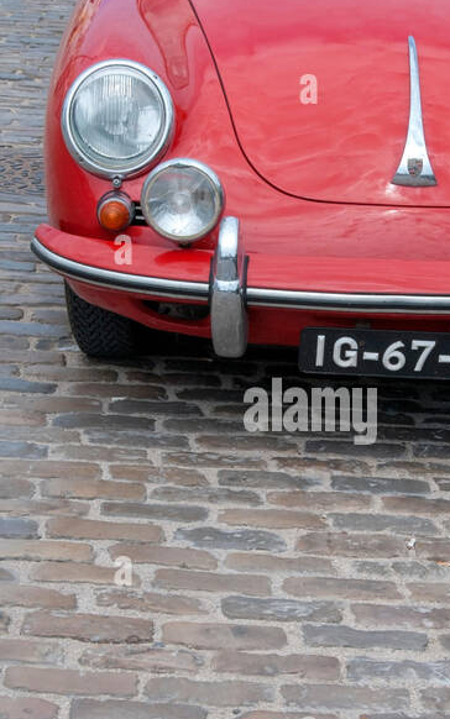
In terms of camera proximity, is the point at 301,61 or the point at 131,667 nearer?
the point at 131,667

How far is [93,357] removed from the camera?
5.89 m

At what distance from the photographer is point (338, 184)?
5095 millimetres

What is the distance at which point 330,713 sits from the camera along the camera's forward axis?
3977 millimetres

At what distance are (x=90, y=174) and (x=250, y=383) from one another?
2.87ft

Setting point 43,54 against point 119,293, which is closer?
point 119,293

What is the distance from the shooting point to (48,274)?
6812 mm

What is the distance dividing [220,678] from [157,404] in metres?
1.62

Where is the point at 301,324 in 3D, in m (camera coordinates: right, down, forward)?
(0.19, -0.09, 5.06)

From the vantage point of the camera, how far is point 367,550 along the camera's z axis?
4757 millimetres

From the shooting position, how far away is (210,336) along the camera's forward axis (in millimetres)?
5201

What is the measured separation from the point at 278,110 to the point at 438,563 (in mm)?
1327

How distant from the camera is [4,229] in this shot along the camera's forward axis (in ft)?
23.9

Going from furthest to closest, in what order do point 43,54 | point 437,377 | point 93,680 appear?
point 43,54
point 437,377
point 93,680

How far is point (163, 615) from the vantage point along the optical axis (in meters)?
4.38

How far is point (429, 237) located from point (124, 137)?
86cm

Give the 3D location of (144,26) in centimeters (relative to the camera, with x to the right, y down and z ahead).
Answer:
(-22, -93, 559)

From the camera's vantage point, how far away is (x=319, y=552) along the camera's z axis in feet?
15.5

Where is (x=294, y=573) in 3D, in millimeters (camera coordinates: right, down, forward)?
(163, 500, 4606)

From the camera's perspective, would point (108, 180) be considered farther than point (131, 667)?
Yes

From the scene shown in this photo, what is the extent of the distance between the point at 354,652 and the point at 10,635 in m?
0.74

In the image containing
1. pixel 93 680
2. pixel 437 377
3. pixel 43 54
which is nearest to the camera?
pixel 93 680

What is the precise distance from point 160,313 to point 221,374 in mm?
646
